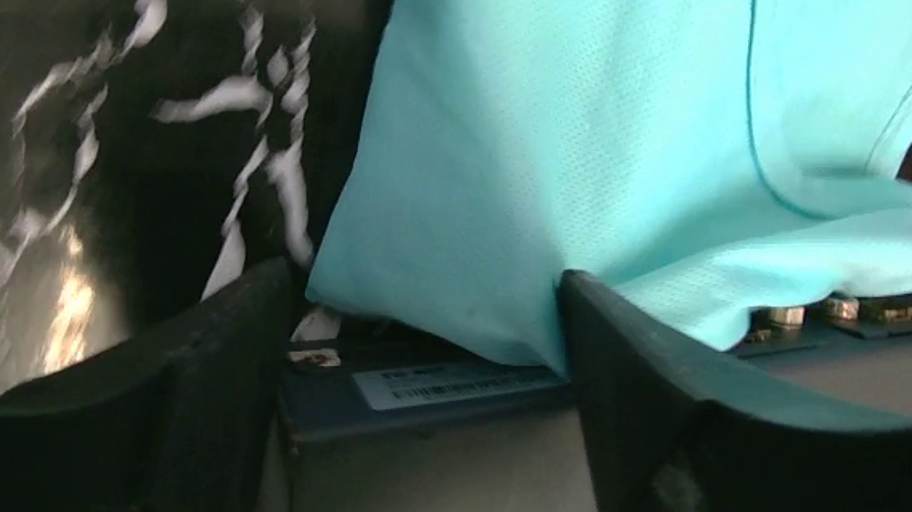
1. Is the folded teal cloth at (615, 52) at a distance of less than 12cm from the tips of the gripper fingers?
yes
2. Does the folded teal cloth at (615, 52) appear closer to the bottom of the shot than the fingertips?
no
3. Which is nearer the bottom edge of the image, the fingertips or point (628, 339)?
point (628, 339)
